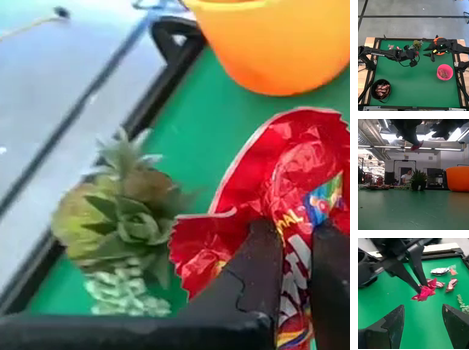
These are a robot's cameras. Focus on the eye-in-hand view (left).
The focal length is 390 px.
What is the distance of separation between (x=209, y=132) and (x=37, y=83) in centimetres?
204.5

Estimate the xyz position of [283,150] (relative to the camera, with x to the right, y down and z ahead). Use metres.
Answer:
(0.030, -0.007, 0.104)

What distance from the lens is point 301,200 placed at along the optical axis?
9.9 cm

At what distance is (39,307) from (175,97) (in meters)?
0.262

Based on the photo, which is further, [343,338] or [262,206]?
[262,206]

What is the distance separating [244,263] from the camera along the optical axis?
0.247 feet

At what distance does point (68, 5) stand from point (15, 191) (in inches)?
54.62

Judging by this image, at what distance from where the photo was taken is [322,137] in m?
0.106

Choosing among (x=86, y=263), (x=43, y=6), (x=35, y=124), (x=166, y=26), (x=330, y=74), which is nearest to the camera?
(x=86, y=263)

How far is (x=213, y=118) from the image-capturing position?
16.81 inches

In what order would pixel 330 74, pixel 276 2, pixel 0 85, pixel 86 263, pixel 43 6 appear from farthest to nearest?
1. pixel 43 6
2. pixel 0 85
3. pixel 330 74
4. pixel 86 263
5. pixel 276 2

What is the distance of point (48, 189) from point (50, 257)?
1.409m

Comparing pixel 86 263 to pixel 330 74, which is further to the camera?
pixel 330 74

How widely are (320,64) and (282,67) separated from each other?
37 millimetres

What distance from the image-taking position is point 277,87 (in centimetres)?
37.8

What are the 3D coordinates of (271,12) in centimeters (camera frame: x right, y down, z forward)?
(7.4, -12.4, 28.9)

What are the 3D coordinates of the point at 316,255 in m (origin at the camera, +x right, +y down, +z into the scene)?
(0.029, 0.016, 0.077)

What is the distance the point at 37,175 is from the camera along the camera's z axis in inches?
72.19

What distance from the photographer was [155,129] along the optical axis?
0.454 metres

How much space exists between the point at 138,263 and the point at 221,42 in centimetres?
20.1

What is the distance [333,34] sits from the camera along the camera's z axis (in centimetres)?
32.2

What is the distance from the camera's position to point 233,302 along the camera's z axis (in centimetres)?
6.1
